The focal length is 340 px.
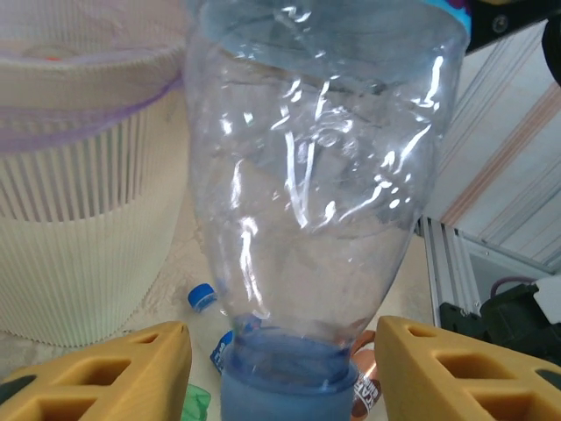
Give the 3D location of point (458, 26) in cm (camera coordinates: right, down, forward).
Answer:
(6.0, -6.0, 11.2)

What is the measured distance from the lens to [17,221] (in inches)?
7.77

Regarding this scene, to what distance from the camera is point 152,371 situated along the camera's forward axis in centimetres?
7.0

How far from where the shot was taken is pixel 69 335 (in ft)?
1.04

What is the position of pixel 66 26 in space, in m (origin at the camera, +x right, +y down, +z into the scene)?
(-0.214, -0.184, 0.342)

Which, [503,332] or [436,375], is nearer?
[436,375]

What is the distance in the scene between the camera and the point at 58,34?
1.137ft

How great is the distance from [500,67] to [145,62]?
54.6 centimetres

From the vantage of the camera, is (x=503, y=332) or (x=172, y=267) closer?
(x=503, y=332)

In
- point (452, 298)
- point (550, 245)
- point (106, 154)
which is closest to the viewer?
point (106, 154)

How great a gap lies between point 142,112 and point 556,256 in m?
0.81

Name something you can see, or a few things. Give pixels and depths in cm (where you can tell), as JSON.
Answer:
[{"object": "bin", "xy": [79, 246], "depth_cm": 23.0}, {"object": "clear bottle", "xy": [316, 193]}]

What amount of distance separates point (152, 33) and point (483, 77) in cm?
48.2

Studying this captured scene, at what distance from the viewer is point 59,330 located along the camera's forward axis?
307mm

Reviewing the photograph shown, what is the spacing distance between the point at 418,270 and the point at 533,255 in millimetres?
303

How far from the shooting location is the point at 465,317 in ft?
1.67

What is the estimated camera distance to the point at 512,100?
0.53 m

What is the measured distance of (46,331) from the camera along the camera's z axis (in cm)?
30.9
